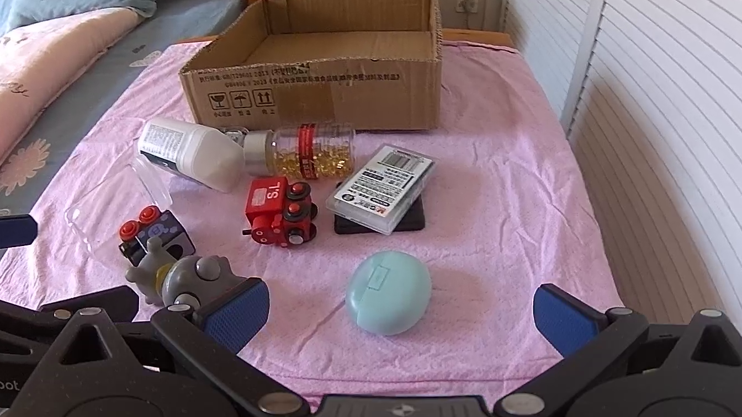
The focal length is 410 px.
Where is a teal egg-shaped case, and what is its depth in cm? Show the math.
Position in the image: (387, 291)
Edges: (350, 276), (426, 309)
Apparent size = sqrt((426 - 350)^2 + (309 - 276)^2) = 83 px
Real size ≈ 5.2 cm
Distance = focal length * real size / apparent size = 410 * 5.2 / 83 = 25.7 cm
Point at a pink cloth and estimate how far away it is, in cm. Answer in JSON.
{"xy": [498, 169], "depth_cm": 36.2}
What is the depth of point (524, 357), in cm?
22.8
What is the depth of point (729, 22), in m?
0.31
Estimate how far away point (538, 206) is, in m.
0.32
